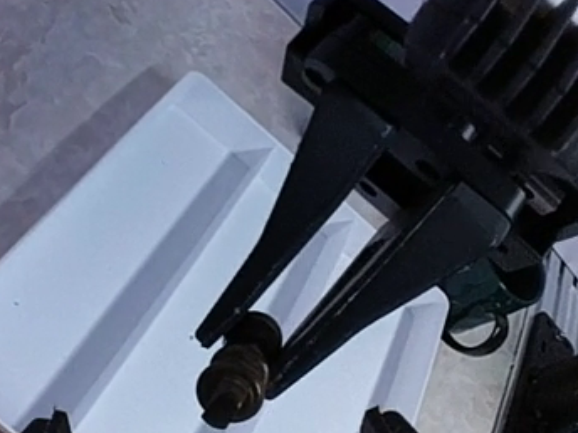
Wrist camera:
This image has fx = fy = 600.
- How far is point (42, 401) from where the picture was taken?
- 27.9 centimeters
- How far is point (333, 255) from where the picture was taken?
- 44.6 centimeters
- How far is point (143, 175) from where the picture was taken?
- 37.9 centimeters
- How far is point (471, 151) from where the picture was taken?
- 14.5 centimeters
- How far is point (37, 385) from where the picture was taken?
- 28.1 centimeters
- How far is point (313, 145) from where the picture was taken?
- 14.9 centimeters
